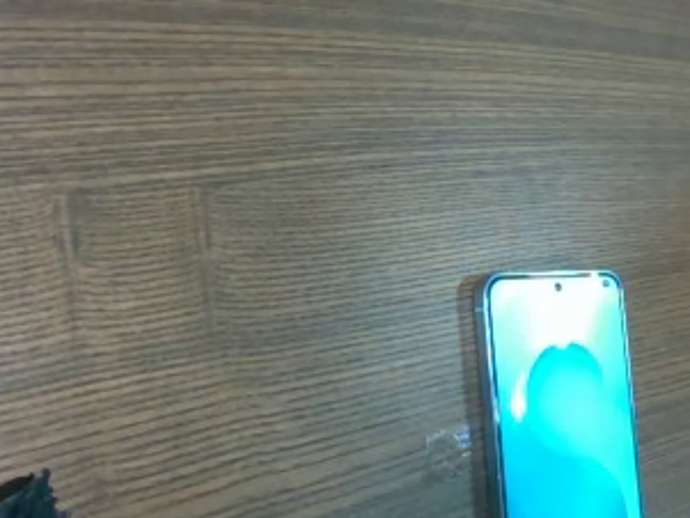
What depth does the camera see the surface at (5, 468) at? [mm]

191 mm

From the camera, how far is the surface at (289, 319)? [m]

0.231 m

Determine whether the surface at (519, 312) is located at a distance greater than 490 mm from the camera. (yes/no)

no

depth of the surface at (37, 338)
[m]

0.198 m

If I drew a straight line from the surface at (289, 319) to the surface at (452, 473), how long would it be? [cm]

7.9 cm

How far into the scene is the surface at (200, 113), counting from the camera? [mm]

226 mm

